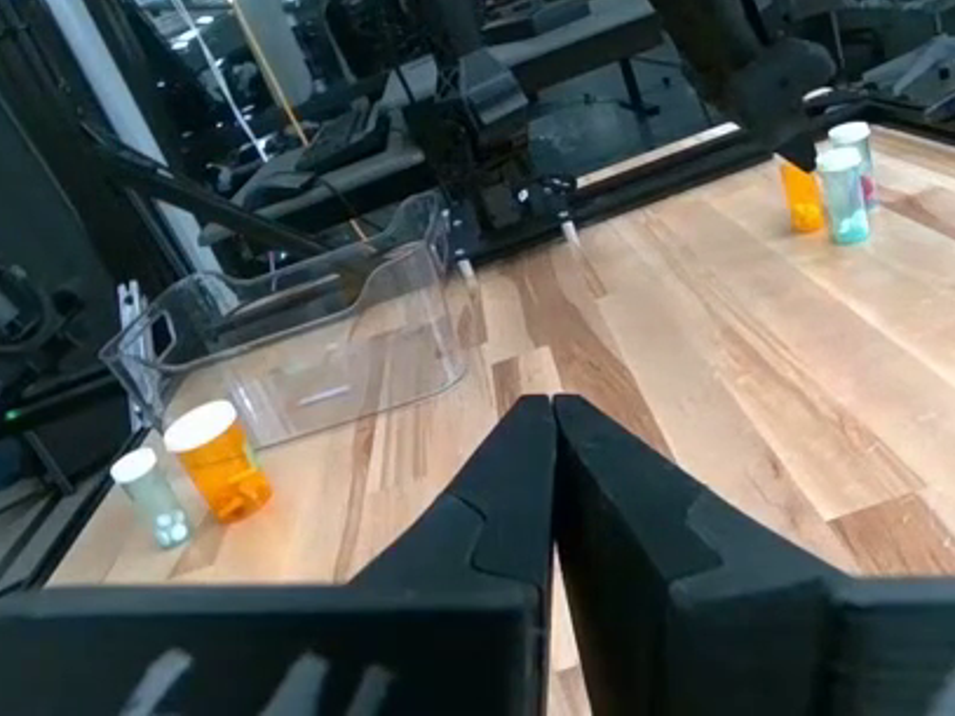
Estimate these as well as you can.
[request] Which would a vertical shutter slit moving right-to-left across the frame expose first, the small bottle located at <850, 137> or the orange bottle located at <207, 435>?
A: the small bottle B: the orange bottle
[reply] A
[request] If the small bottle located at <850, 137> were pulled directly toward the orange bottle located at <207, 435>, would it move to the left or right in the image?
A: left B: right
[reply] A
